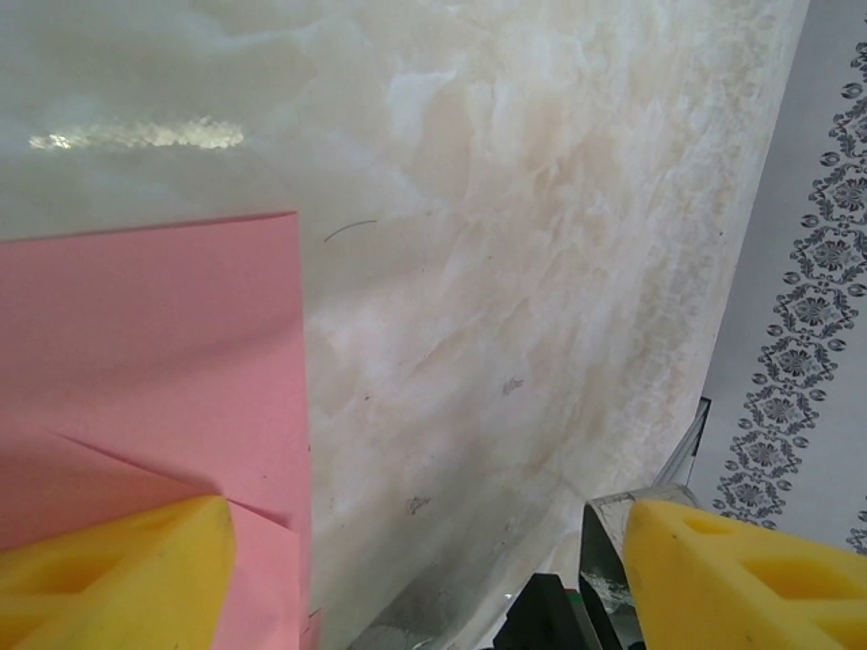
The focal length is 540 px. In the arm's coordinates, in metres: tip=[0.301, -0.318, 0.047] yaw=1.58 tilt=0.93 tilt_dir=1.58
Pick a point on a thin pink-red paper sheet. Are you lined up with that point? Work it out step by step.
Thin pink-red paper sheet: pixel (152, 344)
Spot straight below the gripper: (304, 451)
Gap right in the picture: about -0.025 m
Gap up in the picture: about 0.035 m
Picture right, in the arm's axes = (cos(yaw), sin(yaw)) = (cos(1.58), sin(1.58)) = (-0.009, 1.000)
Picture up, in the arm's axes = (-sin(yaw), cos(yaw)) = (-1.000, -0.009)
Move = gap right * picture right + gap up * picture up = -0.025 * (-0.009, 1.000) + 0.035 * (-1.000, -0.009) = (-0.035, -0.025) m
Target = tip + move = (0.301, -0.318) + (-0.035, -0.025) = (0.266, -0.343) m
Distance to move = sqrt((-0.035)^2 + (-0.025)^2) = 0.043 m
Lined up (within 0.02 m)? 0.043 >= 0.02, so no
